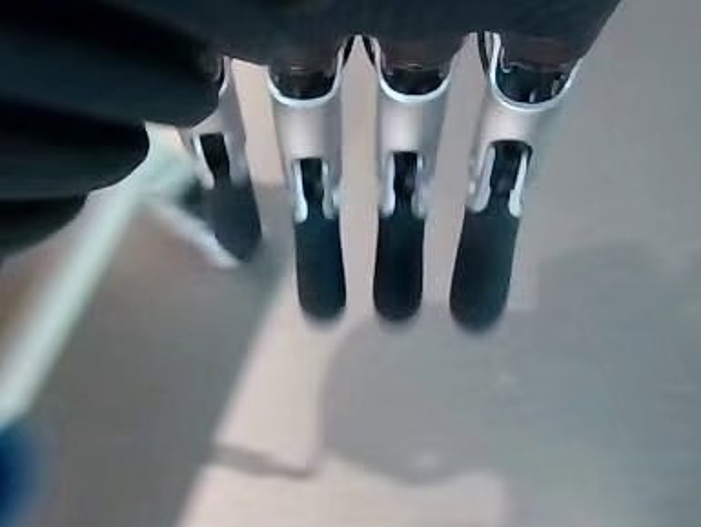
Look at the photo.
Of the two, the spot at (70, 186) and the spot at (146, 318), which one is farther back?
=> spot at (146, 318)
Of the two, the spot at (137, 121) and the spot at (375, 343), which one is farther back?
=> spot at (375, 343)
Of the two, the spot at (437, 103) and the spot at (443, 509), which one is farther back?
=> spot at (443, 509)
